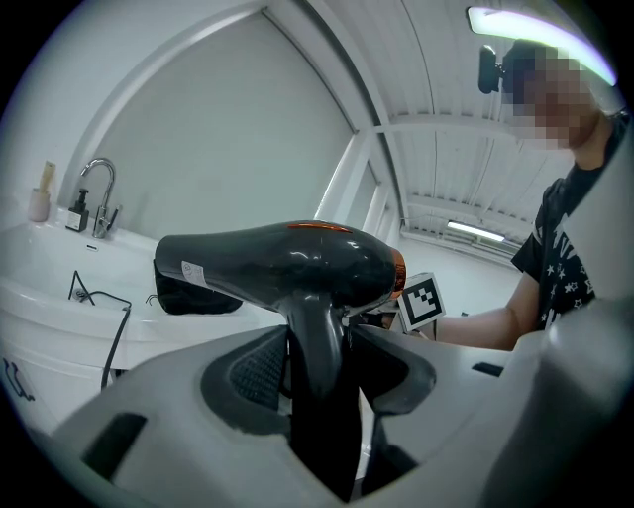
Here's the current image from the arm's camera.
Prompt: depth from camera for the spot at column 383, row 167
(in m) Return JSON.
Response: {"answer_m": 1.95}

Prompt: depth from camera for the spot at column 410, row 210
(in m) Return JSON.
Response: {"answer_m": 3.09}

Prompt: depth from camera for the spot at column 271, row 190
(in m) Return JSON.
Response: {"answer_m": 0.98}

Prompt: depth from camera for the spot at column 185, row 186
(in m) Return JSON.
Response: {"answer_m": 0.57}

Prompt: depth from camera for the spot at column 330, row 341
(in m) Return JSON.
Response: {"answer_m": 0.09}

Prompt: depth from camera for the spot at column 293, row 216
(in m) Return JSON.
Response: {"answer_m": 1.21}

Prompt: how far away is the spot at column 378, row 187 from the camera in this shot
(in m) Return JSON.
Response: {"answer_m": 2.29}

